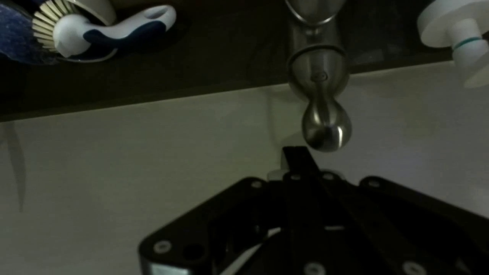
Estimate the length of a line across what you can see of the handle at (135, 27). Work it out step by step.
Actual size ≈ 10.7 cm
Opposite edges: (86, 40), (176, 17)
Apparent size = √((176 - 86)² + (40 - 17)²) = 93 px
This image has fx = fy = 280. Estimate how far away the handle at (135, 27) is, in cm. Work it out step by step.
Distance = focal length · actual size / apparent size = 280 · 10.7 / 93 = 32.2 cm
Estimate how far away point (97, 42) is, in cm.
33.0
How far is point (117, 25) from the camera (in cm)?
32.2
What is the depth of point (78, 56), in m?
0.37
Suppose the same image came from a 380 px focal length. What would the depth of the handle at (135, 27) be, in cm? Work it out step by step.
Distance = focal length · actual size / apparent size = 380 · 10.7 / 93 = 43.7 cm
